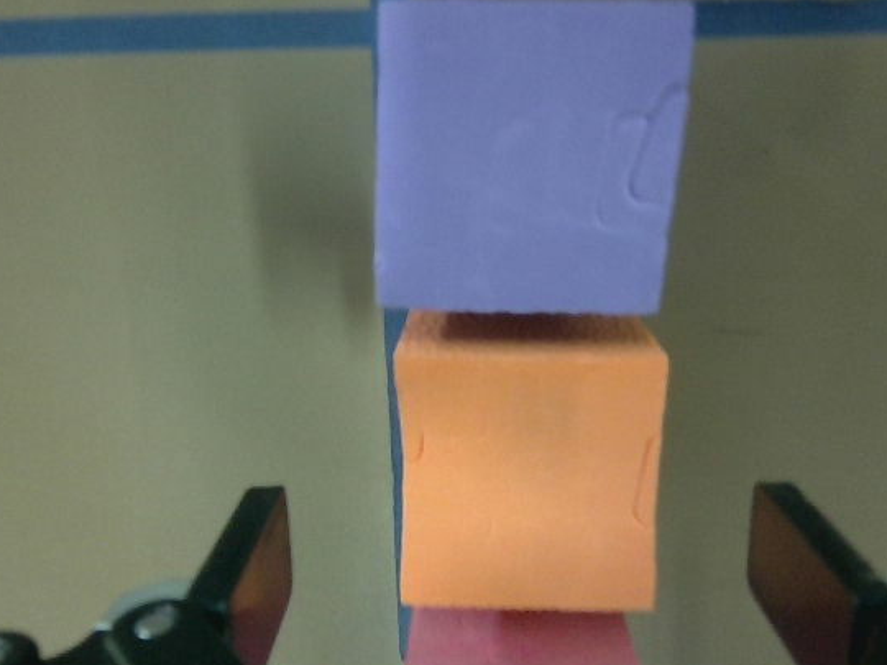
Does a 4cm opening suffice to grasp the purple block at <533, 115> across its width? no
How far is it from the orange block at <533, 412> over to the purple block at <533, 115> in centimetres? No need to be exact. about 6cm
